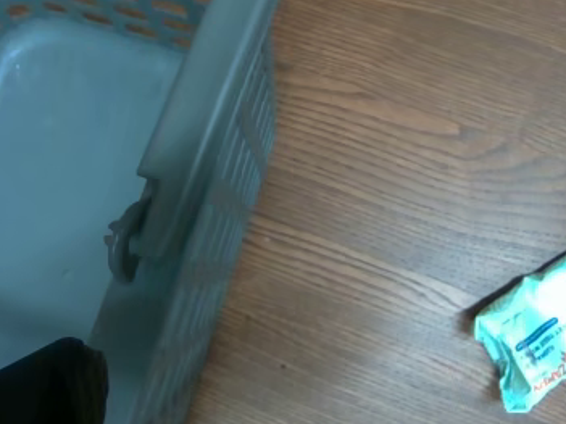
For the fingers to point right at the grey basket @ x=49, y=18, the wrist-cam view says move up.
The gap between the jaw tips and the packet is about 0.316 m.
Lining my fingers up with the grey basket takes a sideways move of 0.228 m left.
